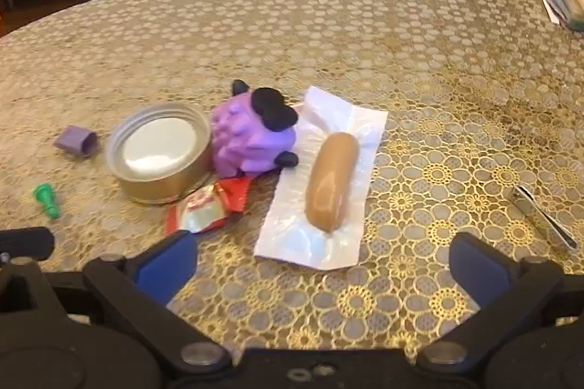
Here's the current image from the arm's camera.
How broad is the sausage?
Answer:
1.0 inches
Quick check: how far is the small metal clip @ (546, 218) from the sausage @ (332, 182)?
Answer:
5.2 inches
